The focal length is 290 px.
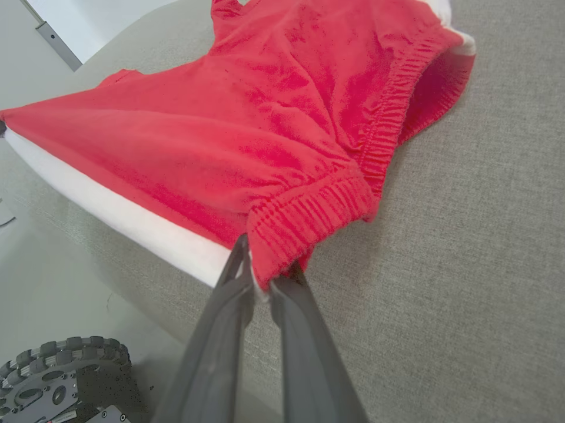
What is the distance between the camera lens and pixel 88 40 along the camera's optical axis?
3.437 ft

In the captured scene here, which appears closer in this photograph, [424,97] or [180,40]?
[424,97]

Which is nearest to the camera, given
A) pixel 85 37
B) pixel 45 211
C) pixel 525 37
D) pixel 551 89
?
pixel 551 89

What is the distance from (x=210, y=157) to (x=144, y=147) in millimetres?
51

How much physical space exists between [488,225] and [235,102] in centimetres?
18.8

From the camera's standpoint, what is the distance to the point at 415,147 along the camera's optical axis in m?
0.192

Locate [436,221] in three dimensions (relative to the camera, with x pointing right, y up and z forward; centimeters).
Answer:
(8.4, -0.5, 16.0)

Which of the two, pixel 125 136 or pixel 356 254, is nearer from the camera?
pixel 356 254

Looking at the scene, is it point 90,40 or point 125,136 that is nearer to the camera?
point 125,136

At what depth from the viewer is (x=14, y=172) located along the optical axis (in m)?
0.376

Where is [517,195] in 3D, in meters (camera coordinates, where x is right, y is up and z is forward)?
(0.123, 0.008, 0.154)

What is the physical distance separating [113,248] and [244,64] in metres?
0.191

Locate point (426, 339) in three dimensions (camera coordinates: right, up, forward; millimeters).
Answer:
(67, -60, 132)

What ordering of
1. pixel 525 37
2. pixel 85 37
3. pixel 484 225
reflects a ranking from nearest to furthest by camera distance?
pixel 484 225 → pixel 525 37 → pixel 85 37

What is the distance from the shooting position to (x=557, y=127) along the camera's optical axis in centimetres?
16.6

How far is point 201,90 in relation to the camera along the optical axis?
247mm

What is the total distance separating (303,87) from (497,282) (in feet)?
0.564

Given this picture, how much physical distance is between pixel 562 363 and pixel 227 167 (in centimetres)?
17.5

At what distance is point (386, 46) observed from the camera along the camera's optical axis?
0.204 metres

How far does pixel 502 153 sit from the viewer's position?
16.9 centimetres

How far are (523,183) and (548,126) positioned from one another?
0.144ft

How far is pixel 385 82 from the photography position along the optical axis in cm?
19.8

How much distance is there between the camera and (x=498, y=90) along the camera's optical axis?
19.4cm
